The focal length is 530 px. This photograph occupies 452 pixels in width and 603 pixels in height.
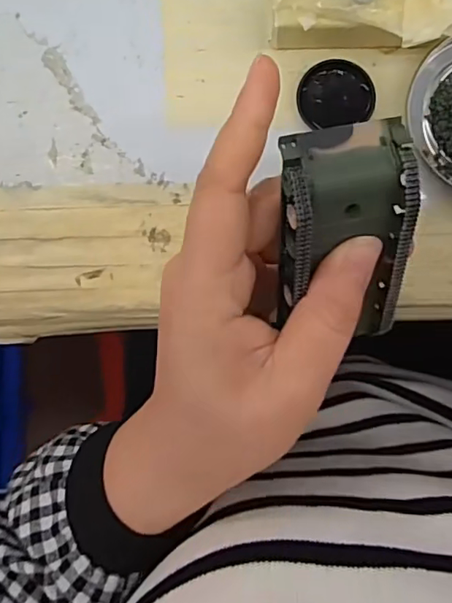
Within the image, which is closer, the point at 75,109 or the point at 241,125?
the point at 241,125

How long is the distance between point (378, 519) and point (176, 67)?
21.1cm

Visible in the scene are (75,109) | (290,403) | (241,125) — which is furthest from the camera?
(75,109)

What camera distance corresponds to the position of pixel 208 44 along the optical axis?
0.787 feet

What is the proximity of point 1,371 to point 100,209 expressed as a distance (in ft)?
1.036

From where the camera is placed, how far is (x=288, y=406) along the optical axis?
18.8 cm

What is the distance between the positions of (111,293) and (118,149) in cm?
7.0

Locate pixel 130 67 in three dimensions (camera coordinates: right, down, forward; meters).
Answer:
(-0.048, -0.116, 0.246)

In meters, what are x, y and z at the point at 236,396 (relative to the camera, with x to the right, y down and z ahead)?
(0.003, 0.029, 0.189)

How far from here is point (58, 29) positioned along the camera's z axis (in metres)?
0.247

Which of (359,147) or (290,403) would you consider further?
(290,403)

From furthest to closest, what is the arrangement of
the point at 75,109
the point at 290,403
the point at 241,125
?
the point at 75,109 → the point at 290,403 → the point at 241,125

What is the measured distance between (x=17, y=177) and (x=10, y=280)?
0.167 feet

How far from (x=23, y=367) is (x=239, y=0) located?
41.5 cm

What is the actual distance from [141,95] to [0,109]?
74mm

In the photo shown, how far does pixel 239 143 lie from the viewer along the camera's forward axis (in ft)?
0.534

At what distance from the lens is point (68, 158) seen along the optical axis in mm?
257

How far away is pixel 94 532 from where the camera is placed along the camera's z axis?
257 millimetres

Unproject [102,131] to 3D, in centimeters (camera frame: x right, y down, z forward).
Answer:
(-6.2, -8.5, 25.3)

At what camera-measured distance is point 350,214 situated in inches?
6.91

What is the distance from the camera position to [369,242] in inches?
7.16

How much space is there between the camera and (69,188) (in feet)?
0.850
